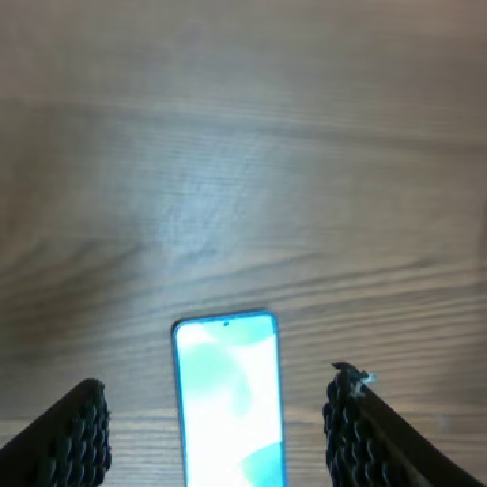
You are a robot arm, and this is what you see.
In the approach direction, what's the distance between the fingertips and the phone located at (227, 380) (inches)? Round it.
~7 in
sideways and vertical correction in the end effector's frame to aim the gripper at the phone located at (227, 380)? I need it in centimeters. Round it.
2 cm to the right, 15 cm down
